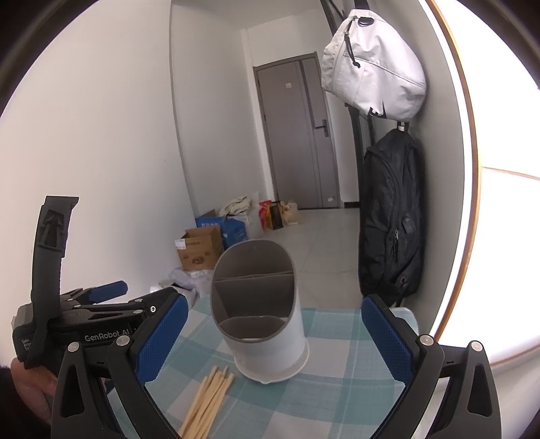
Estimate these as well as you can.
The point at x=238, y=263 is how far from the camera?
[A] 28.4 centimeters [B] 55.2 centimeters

[A]

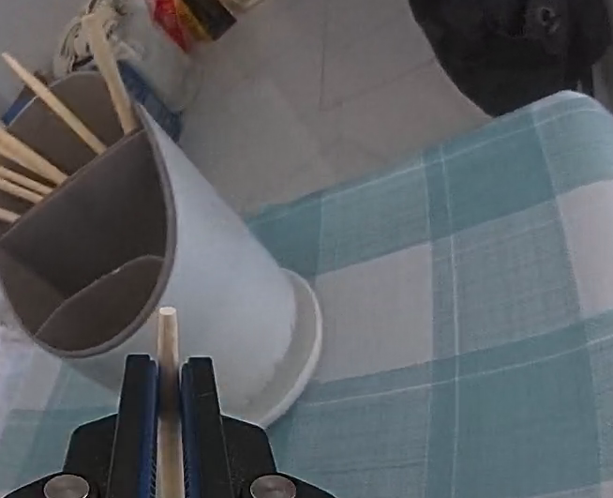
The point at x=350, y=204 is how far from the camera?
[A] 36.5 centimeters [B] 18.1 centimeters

[A]

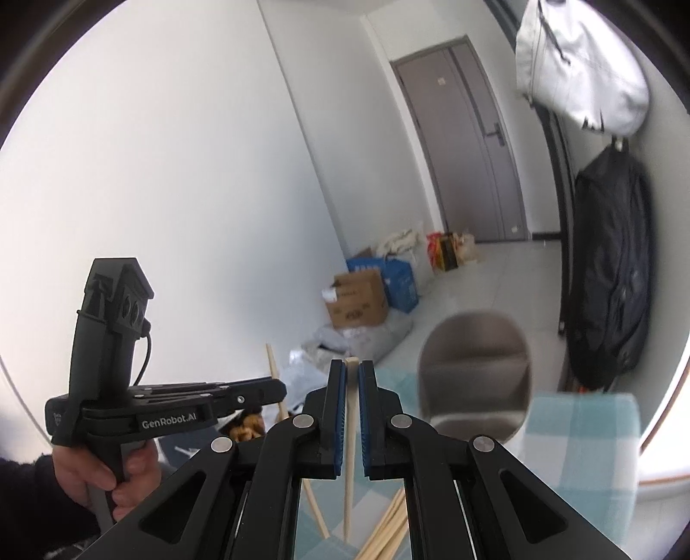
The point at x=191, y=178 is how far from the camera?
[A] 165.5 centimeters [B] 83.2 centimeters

[B]

